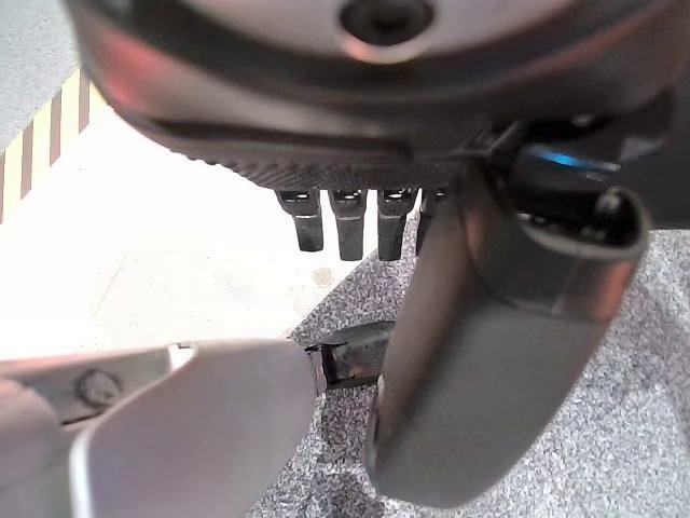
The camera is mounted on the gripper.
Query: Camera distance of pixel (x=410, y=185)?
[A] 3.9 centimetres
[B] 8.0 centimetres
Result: [B] 8.0 centimetres
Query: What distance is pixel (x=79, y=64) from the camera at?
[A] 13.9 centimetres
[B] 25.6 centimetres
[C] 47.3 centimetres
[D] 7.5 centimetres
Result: [C] 47.3 centimetres
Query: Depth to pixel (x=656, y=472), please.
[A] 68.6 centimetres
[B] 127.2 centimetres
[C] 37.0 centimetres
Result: [C] 37.0 centimetres
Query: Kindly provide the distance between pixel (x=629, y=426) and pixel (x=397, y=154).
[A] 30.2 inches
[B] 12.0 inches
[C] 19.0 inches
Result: [C] 19.0 inches
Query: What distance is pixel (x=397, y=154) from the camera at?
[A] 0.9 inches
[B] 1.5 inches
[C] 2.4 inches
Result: [C] 2.4 inches
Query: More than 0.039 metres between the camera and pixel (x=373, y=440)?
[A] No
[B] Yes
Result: [B] Yes
